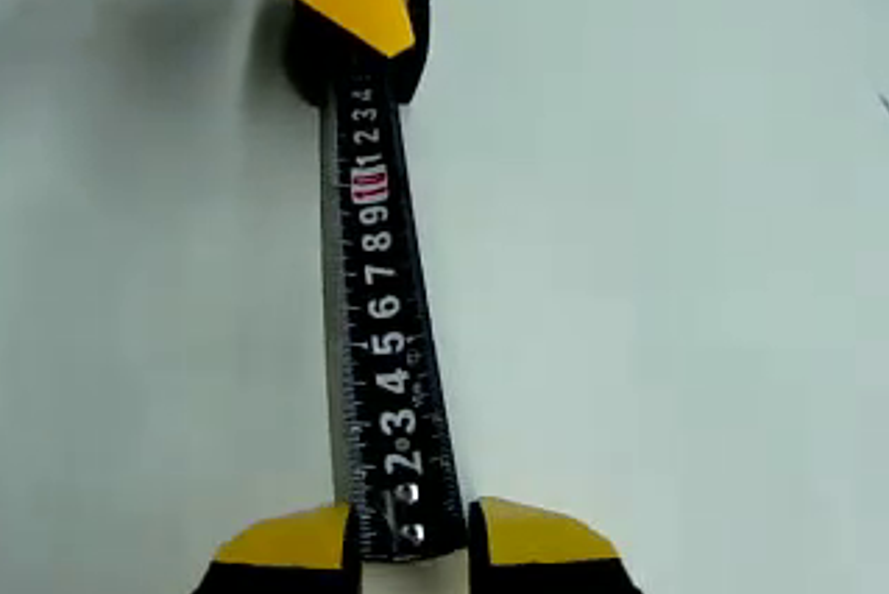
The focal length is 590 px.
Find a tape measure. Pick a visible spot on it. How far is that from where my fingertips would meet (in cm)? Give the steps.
Where the fingertips would meet: pixel (438, 495), depth ≈ 12.5 cm
Tape measure: pixel (405, 500), depth ≈ 11.1 cm
Ahead = object depth − fingertip depth = 11.1 − 12.5 = -1.4 cm
Right of the fingertips ≈ -0.7 cm
Down from the fingertips ≈ -0.6 cm
Distance = √(ahead² + right² + down²) = √((-1.4)² + (-0.7)² + (-0.6)²) = 1.7 cm
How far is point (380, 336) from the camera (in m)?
0.132
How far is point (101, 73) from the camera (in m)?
0.206
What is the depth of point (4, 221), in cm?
16.3
